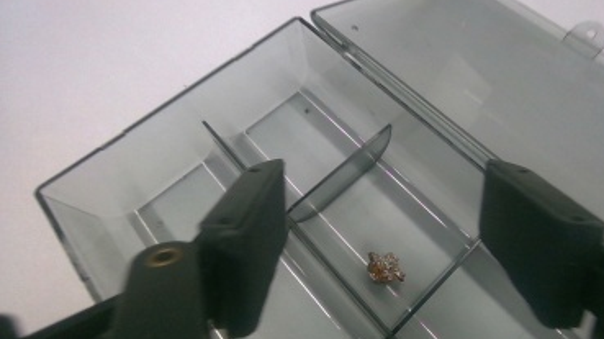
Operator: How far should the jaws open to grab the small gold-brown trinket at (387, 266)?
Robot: 1.4 cm
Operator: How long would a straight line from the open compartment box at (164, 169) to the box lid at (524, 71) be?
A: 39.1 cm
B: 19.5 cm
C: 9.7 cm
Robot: B
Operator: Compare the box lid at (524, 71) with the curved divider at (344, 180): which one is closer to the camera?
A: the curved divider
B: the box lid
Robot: A
